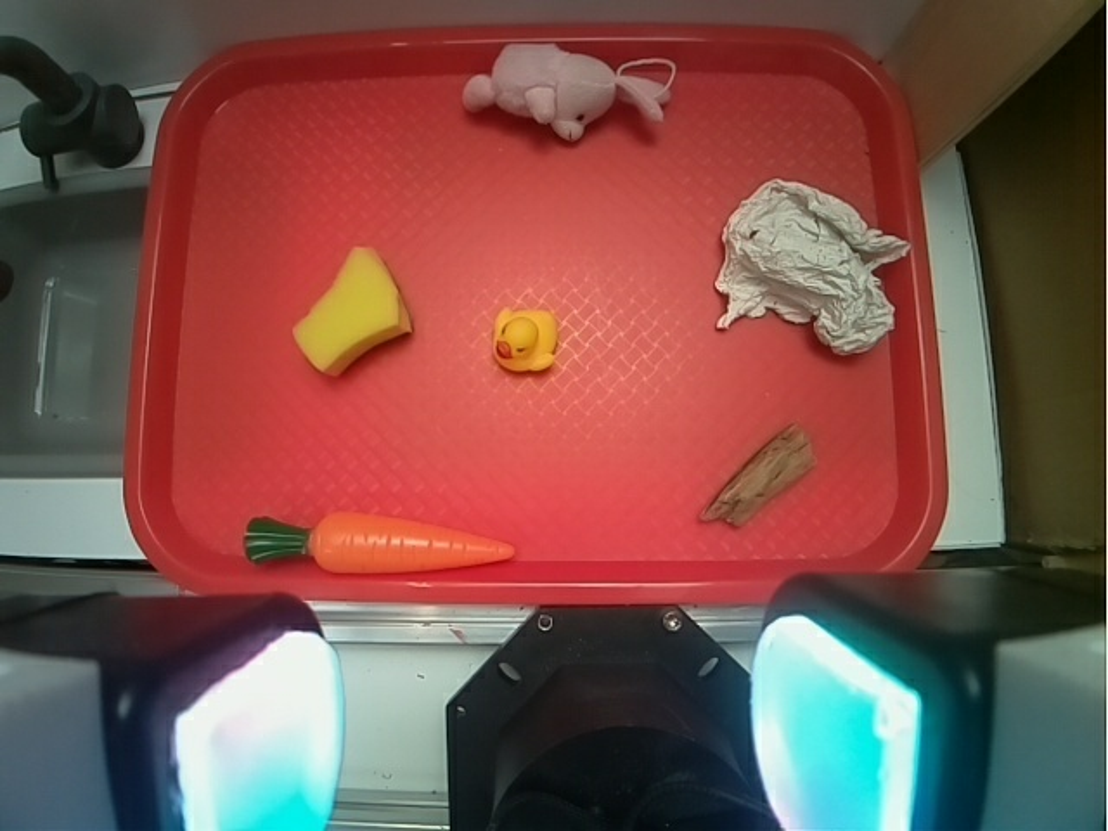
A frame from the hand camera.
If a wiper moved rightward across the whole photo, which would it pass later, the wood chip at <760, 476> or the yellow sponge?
The wood chip
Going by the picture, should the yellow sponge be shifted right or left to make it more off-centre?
Left
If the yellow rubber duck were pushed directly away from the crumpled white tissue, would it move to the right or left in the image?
Left
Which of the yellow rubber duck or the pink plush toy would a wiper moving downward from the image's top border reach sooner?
The pink plush toy
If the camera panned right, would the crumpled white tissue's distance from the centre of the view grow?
No
